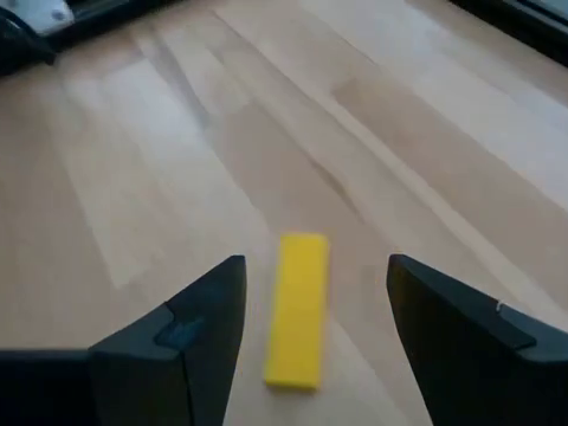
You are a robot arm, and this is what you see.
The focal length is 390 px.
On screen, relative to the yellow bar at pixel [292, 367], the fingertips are higher.
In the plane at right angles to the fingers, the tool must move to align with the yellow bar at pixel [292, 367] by 0.5 centimeters left and 6.9 centimeters down.
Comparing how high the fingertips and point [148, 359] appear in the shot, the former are higher.
